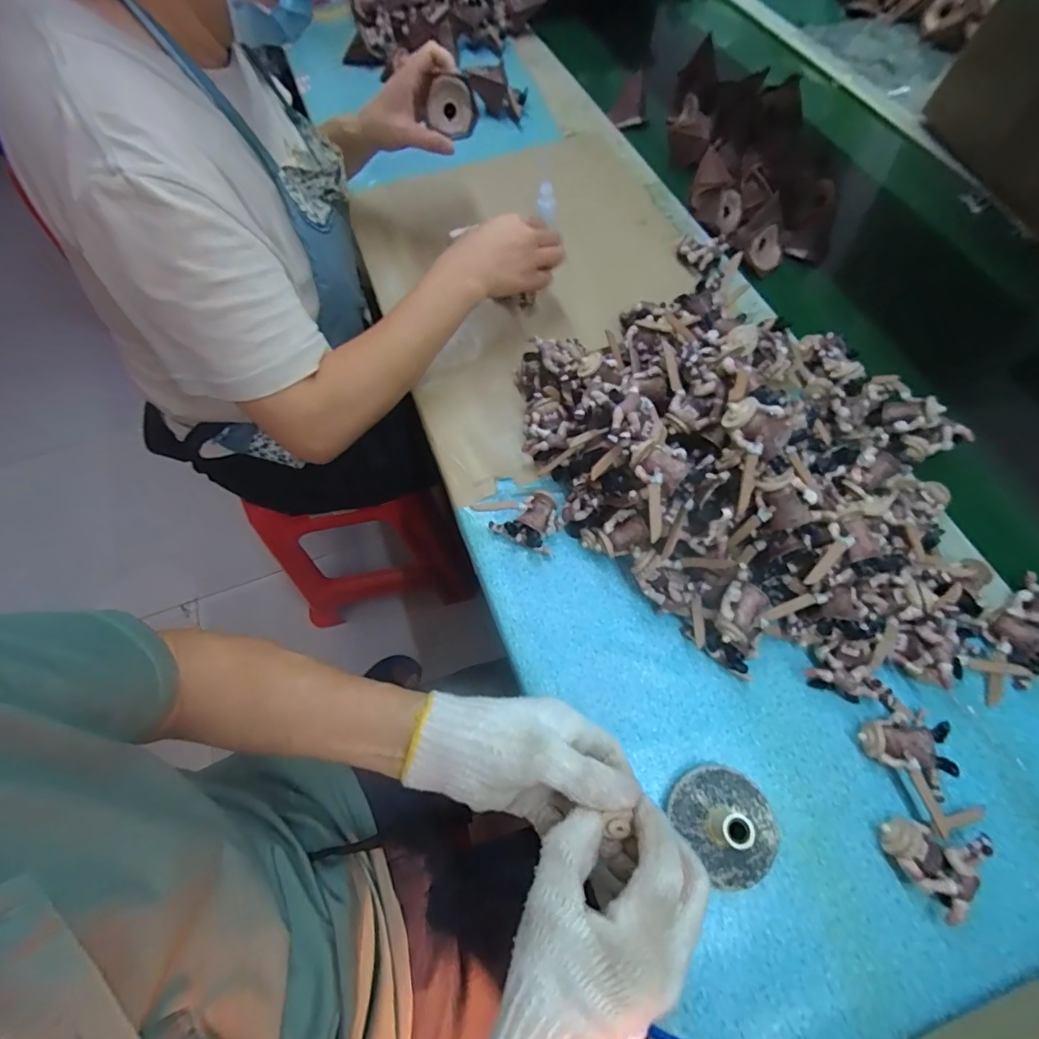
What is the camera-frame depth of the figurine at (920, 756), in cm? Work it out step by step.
Edges: (882, 699), (984, 811)
True size across the view ~ 11.8 cm
Size in the image = sqrt((984 - 882)**2 + (811 - 699)**2) = 151 px
Focal length ~ 510 px
Distance = focal length * true size / size in the image = 510 * 11.8 / 151 = 39.9 cm
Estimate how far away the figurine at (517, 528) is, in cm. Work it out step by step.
Edges: (471, 509), (557, 508)
True size across the view ~ 8.4 cm
Size in the image = sqrt((557 - 471)**2 + (509 - 508)**2) = 86 px
Distance = focal length * true size / size in the image = 510 * 8.4 / 86 = 49.8 cm
